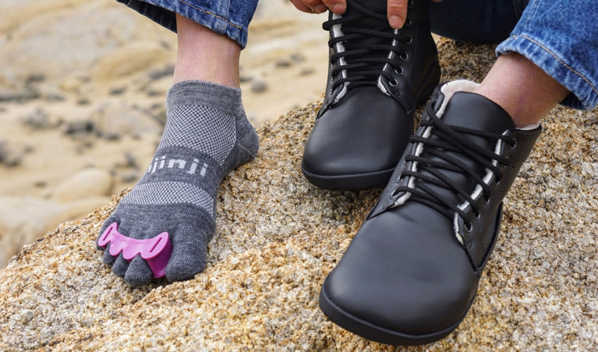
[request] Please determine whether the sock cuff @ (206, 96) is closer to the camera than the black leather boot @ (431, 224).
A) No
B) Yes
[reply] A
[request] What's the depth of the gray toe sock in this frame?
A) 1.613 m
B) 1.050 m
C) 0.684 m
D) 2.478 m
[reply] C
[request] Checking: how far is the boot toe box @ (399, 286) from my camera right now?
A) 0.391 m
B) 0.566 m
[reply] B
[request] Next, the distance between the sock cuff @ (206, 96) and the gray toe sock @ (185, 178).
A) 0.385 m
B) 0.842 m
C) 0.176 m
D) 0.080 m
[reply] D
